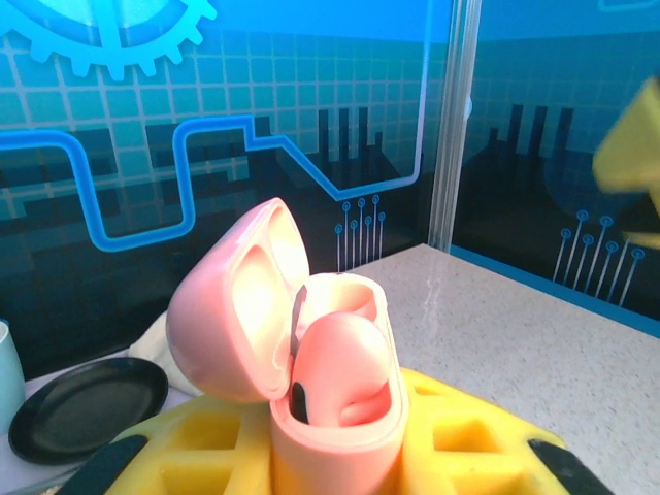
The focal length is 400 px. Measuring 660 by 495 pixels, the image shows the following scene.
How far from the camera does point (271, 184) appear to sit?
2.046 feet

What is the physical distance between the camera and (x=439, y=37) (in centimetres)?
74.8

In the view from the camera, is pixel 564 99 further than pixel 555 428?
Yes

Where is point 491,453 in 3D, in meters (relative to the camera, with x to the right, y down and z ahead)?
(0.025, 0.032, 0.061)

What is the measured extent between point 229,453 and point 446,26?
853 millimetres

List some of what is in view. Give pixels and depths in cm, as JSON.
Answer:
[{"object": "open pink case", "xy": [229, 309], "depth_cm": 5.0}]

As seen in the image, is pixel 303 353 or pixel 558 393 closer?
pixel 303 353

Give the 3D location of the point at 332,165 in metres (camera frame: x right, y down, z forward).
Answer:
(0.005, -0.139, 0.686)

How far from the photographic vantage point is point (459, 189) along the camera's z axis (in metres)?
0.861

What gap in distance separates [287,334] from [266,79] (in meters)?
0.562

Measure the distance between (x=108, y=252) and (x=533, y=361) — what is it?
0.569 m

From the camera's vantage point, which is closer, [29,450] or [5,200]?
[29,450]

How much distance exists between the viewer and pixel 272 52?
0.560m

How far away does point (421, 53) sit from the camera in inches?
28.81

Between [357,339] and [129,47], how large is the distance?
51.7 cm

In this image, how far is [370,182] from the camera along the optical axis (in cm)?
75.3

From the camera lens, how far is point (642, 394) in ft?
1.546

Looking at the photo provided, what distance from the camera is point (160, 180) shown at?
20.45 inches
